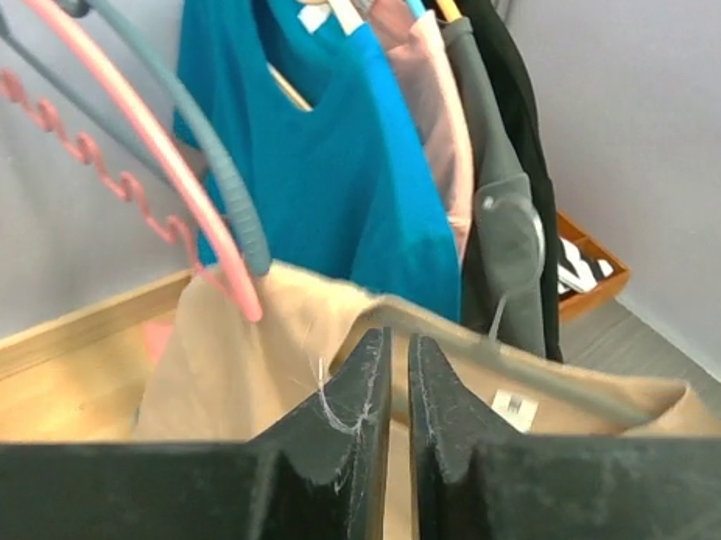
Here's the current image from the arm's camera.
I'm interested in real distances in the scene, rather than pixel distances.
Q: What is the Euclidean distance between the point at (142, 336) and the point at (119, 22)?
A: They're about 51.1 centimeters apart.
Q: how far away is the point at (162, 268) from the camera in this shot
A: Close to 86.9 centimeters.
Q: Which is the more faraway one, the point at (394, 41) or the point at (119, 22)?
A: The farther one is the point at (394, 41).
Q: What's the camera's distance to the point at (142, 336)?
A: Roughly 78.3 centimeters.
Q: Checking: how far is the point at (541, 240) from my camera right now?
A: The point at (541, 240) sits about 45.0 centimeters away.
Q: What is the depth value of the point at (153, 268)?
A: It's about 85.8 centimeters away.
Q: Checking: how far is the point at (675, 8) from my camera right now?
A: Roughly 74.3 centimeters from the viewpoint.
